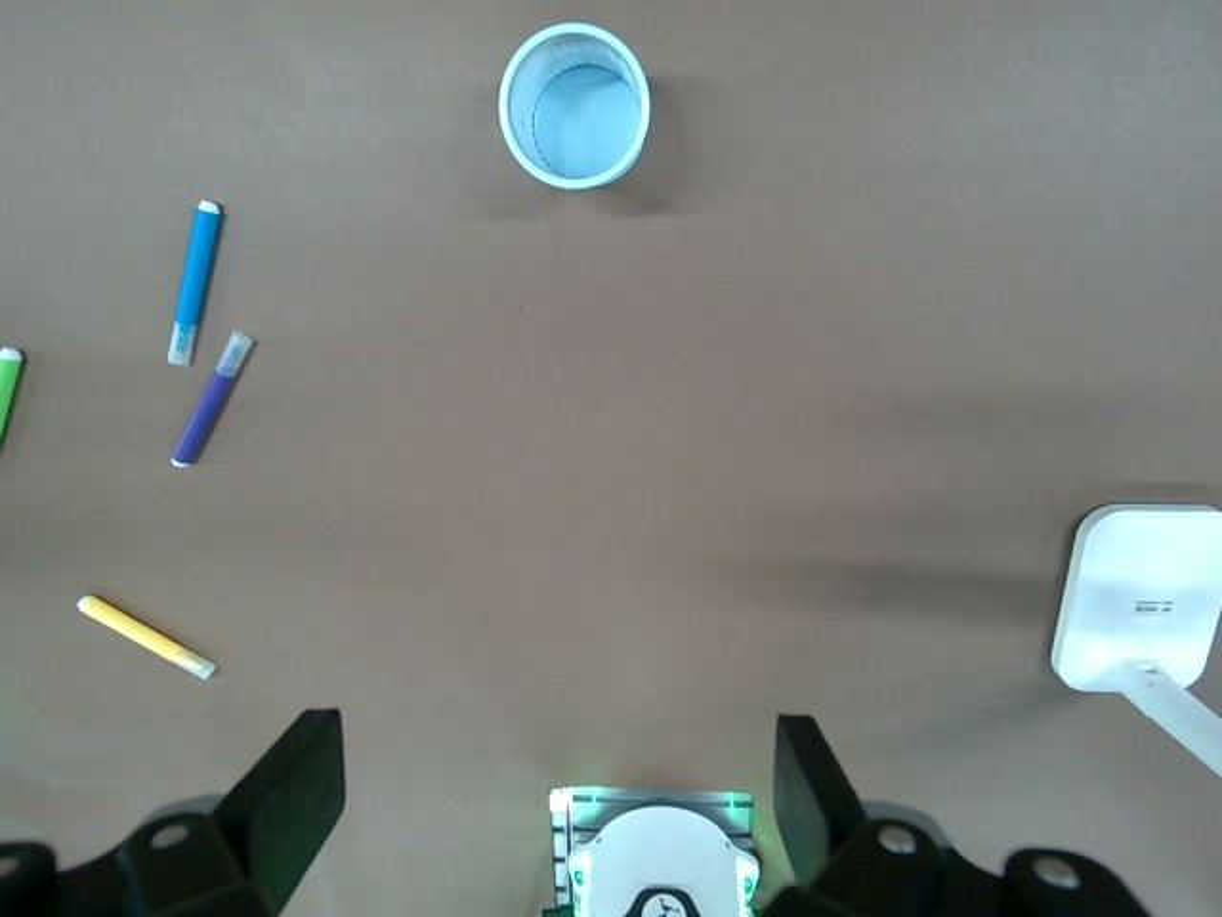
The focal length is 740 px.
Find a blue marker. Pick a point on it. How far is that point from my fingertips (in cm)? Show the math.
Where the fingertips would meet: at (567, 730), depth ~ 16.4 cm
Blue marker: at (201, 247), depth ~ 56.3 cm
Forward = object depth - fingertip depth = 56.3 - 16.4 = 39.9 cm
Right of the fingertips ~ -30.8 cm
Down from the fingertips ~ -22.4 cm
Distance = sqrt(forward**2 + right**2 + down**2) = sqrt(39.9**2 + (-30.8)**2 + (-22.4)**2) = 55.2 cm
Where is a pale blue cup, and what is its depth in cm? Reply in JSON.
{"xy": [575, 90], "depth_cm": 51.8}
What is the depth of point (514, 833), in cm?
74.0
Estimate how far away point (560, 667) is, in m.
0.674
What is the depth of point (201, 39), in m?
0.527
